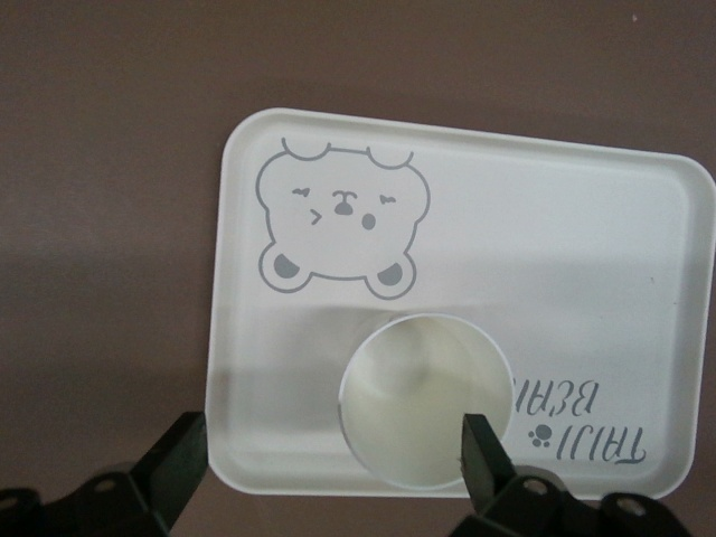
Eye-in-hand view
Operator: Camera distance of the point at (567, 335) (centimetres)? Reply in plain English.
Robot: From the lens, the point at (567, 335) is about 28 centimeters away.
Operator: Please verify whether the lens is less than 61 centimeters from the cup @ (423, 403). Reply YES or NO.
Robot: YES
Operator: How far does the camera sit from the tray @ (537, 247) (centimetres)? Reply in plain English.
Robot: The camera is separated from the tray @ (537, 247) by 27 centimeters.
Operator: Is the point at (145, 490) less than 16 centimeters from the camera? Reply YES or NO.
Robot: YES
